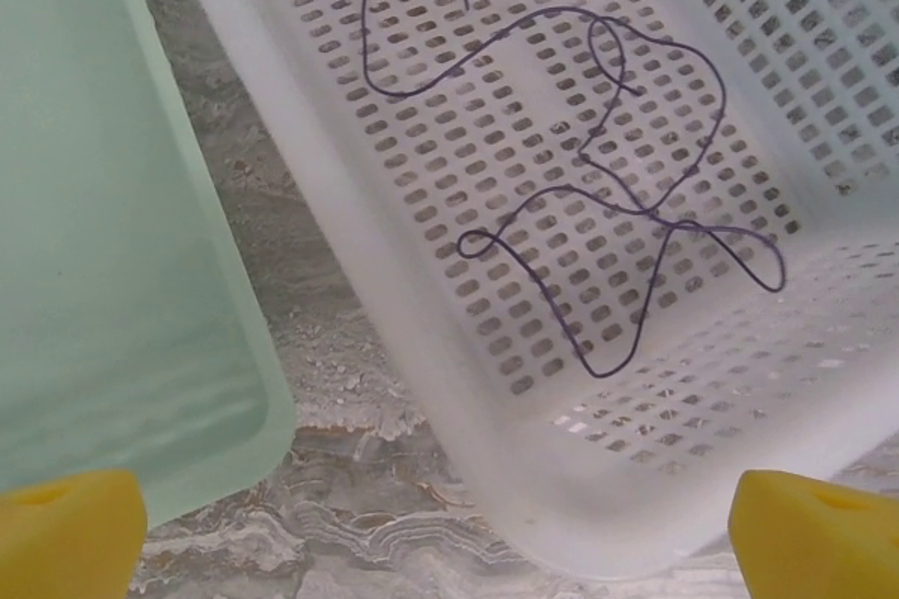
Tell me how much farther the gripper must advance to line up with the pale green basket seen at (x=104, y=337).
~13.5 centimeters
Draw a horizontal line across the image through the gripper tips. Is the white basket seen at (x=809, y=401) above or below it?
Above
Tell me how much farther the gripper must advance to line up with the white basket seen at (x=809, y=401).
~7.0 centimeters
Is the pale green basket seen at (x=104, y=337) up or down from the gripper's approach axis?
Down
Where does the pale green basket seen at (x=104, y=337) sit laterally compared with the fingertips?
Left 13.4 centimeters
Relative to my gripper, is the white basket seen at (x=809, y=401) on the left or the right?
Right
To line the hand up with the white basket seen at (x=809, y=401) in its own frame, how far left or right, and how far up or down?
Right 10.8 centimeters / down 3.2 centimeters
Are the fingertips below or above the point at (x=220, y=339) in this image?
Below
